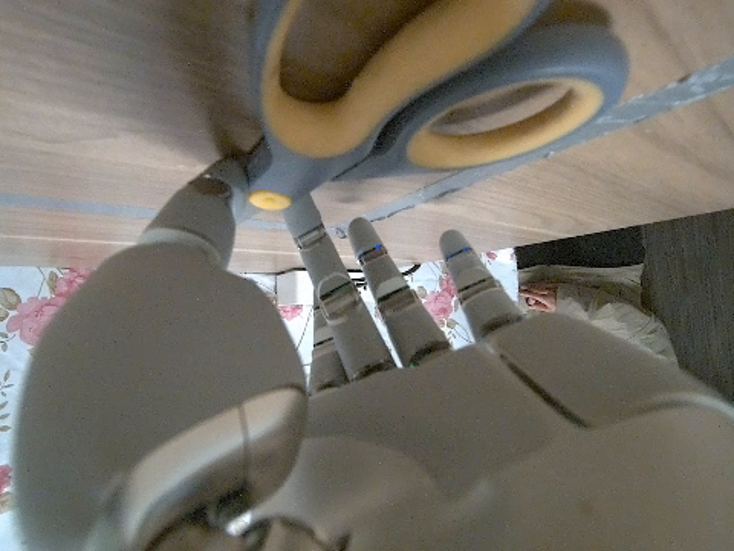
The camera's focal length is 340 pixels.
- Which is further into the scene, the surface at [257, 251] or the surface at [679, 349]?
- The surface at [679, 349], I'd say.
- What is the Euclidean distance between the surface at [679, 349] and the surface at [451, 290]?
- Best guess: 990 mm.
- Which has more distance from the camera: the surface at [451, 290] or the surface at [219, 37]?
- That would be the surface at [451, 290].
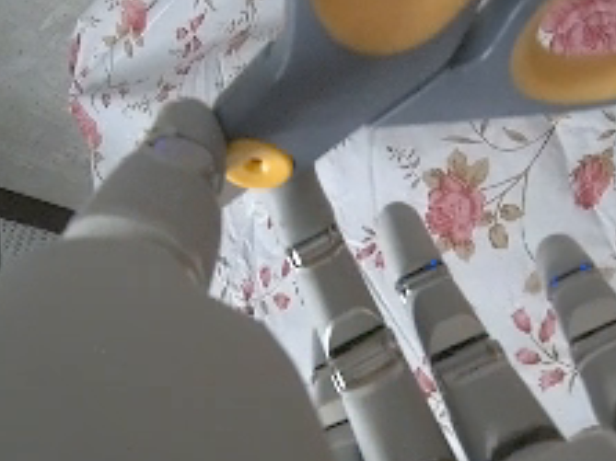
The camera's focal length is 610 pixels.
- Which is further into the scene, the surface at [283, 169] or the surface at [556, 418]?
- The surface at [556, 418], I'd say.
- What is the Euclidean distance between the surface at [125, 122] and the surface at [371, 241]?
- Best guess: 446 mm.
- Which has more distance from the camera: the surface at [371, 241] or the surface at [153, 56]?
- That would be the surface at [153, 56].
